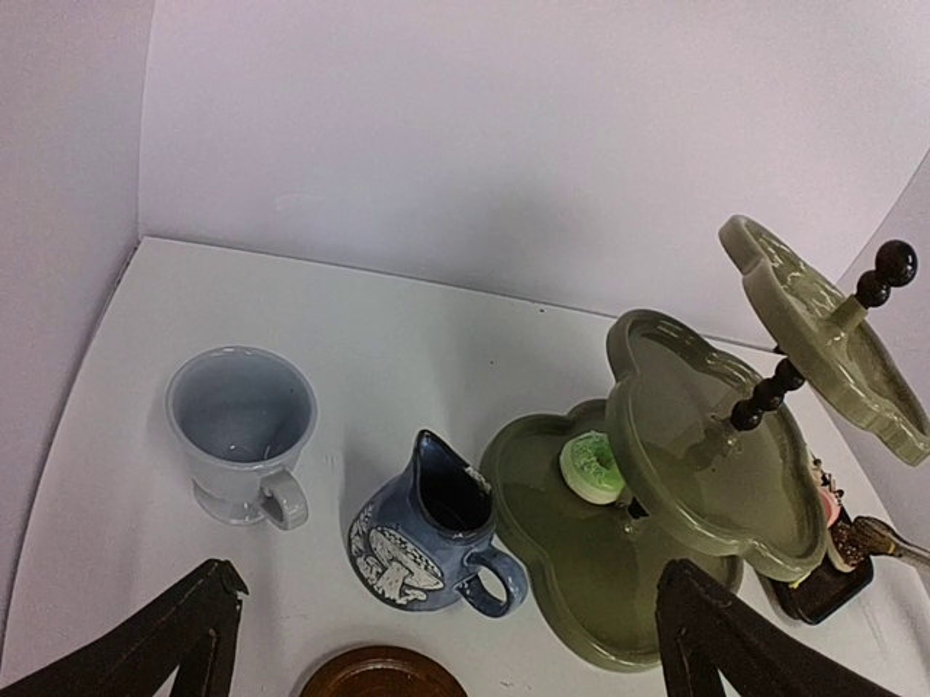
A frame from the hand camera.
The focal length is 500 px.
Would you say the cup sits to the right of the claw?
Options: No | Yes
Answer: No
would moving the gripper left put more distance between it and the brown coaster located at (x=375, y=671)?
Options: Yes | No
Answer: No
